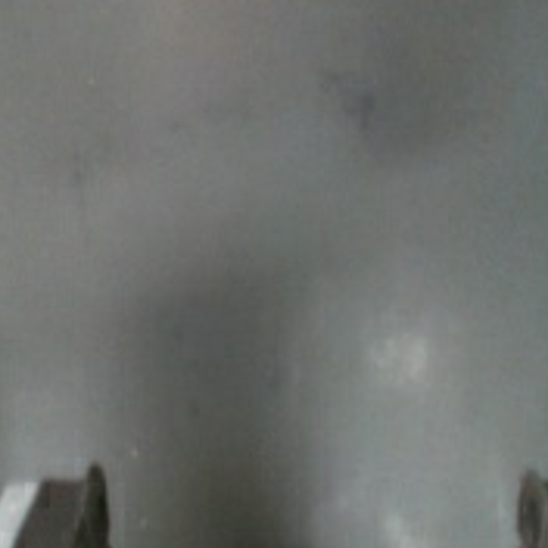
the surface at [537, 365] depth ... 5.1 in
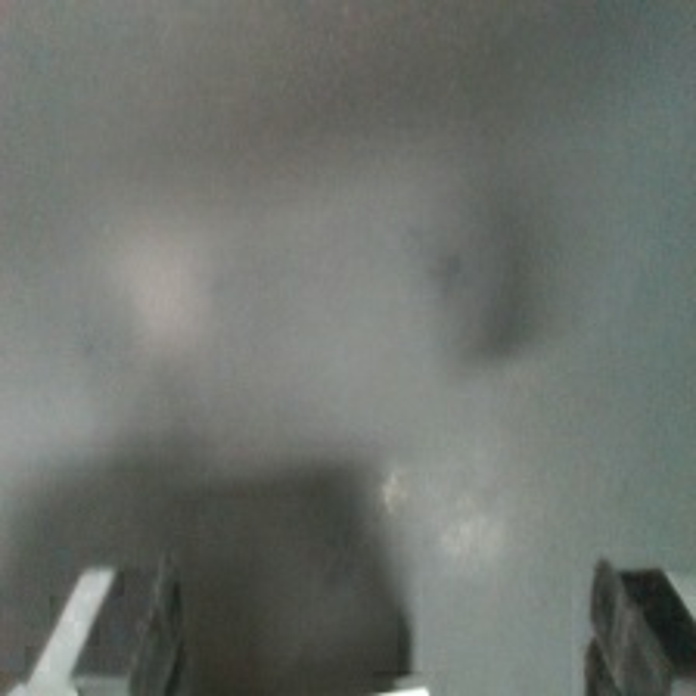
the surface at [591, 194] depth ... 3.8 in
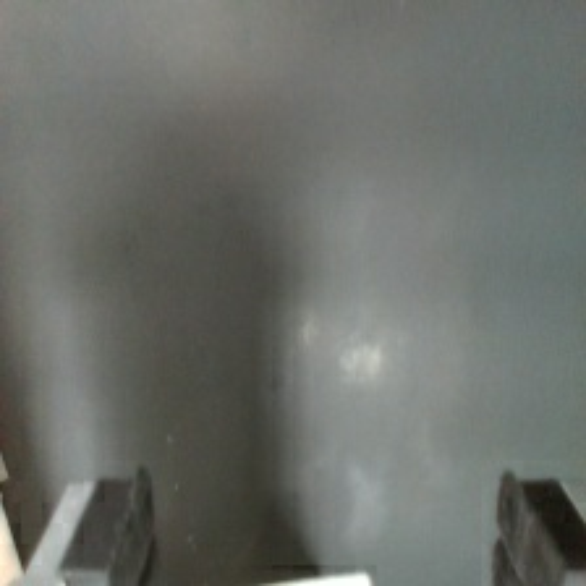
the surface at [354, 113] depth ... 5.1 in
